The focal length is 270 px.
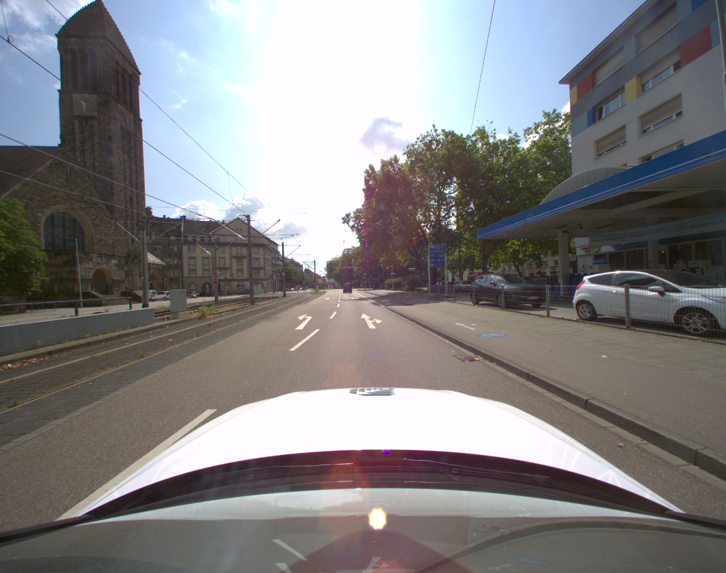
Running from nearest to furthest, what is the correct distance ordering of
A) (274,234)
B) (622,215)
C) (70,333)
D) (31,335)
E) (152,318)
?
(31,335), (70,333), (152,318), (622,215), (274,234)

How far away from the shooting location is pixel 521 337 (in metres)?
6.60

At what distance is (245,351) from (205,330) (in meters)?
4.56

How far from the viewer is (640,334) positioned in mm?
5951

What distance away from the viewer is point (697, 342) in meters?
5.10

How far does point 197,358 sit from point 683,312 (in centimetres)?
1034

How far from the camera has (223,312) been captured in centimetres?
1596

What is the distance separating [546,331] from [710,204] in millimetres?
16931

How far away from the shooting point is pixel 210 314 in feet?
47.1

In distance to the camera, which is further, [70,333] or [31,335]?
[70,333]

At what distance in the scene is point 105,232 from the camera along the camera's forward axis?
1616 inches

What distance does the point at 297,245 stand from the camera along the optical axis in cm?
3793

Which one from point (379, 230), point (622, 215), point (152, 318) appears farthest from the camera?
point (379, 230)

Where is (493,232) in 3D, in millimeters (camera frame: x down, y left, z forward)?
(-3404, -8173, 17721)

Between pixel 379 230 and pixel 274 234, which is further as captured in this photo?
pixel 379 230

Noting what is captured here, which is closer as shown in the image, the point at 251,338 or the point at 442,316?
the point at 251,338

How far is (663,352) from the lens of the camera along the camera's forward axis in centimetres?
472

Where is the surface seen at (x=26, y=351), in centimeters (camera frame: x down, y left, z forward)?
(154, 798, 634)

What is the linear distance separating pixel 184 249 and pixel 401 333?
295 feet

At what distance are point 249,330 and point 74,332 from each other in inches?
175

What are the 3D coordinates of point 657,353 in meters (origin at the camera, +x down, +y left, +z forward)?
(1.17, -5.01, 4.70)

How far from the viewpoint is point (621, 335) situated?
5976 millimetres

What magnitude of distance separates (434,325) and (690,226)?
37.2 ft
